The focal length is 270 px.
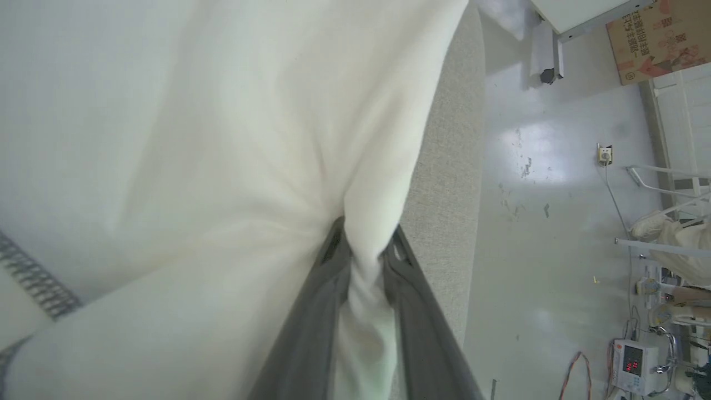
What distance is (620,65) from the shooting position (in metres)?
1.800

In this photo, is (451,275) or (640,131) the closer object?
(451,275)

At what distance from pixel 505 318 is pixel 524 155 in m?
0.582

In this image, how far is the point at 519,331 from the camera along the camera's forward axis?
91.7 centimetres

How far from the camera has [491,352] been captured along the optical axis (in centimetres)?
82.9

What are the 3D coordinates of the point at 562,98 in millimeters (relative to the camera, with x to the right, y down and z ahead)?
(956, -468, 1233)

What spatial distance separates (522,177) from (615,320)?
47.15 inches

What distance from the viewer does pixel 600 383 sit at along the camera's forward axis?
50.76 inches

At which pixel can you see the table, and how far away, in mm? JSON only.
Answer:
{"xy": [445, 166], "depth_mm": 222}

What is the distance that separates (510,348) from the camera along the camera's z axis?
882 mm

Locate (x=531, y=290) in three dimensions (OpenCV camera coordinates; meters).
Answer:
(0.634, 0.332, 0.973)

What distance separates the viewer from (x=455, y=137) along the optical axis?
0.232 meters

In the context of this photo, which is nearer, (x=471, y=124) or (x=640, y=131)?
(x=471, y=124)

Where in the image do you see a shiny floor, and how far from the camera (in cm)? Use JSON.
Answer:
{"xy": [533, 166], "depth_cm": 103.4}

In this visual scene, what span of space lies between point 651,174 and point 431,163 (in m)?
2.840

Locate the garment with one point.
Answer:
(222, 139)

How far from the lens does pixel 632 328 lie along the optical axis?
62.87 inches

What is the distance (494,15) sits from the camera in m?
0.967

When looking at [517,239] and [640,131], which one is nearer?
[517,239]

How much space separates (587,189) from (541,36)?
756 mm
